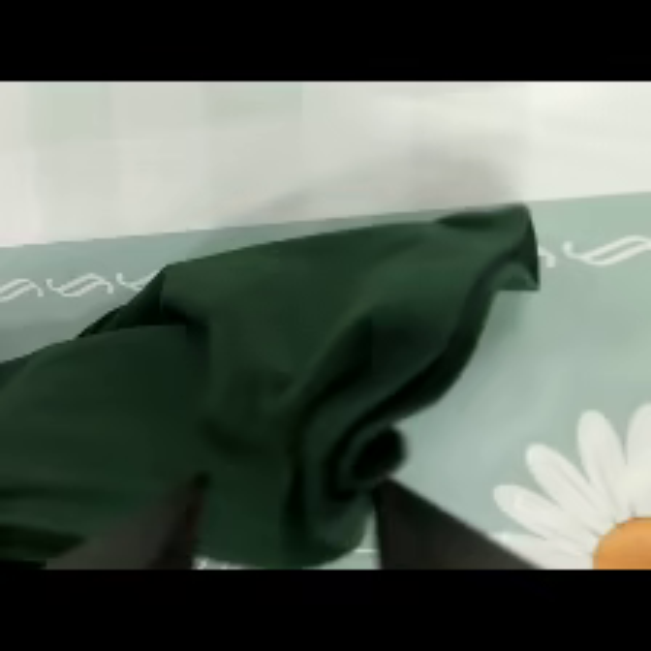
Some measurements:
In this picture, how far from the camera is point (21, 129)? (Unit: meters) 0.285 m
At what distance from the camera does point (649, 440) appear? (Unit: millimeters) 245 mm
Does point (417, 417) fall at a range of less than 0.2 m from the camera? no
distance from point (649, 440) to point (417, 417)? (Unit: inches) 3.3 in
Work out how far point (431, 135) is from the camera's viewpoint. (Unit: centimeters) 24.3 cm
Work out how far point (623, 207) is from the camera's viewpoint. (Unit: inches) 9.1 in
